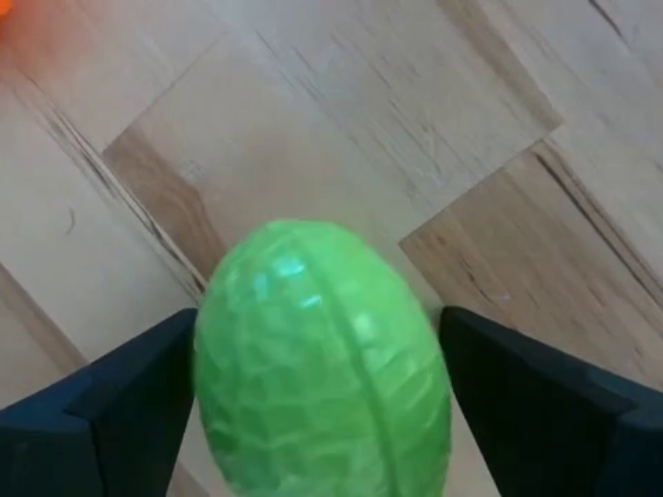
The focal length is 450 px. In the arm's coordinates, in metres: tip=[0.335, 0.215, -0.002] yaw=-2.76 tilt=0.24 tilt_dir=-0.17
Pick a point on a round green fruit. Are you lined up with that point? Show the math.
Round green fruit: pixel (321, 362)
Going straight down, the gripper lands at: (324, 326)
Gap right in the picture: about 0.003 m
Gap up in the picture: about 0.006 m (measured parallel to the ground, though from here the point appears below the landing spot)
Picture right, in the arm's axes = (cos(yaw), sin(yaw)) = (cos(-2.76), sin(-2.76)) = (-0.928, -0.372)
Picture up, in the arm's axes = (-sin(yaw), cos(yaw)) = (0.372, -0.928)
Move = gap right * picture right + gap up * picture up = 0.003 * (-0.928, -0.372) + 0.006 * (0.372, -0.928) = (-0.001, -0.007) m
New position = tip + move = (0.335, 0.215) + (-0.001, -0.007) = (0.334, 0.208) m
Length of the move = sqrt((-0.001)^2 + (-0.007)^2) = 0.007 m
Lined up (within 0.02 m)? 0.007 < 0.02, so yes
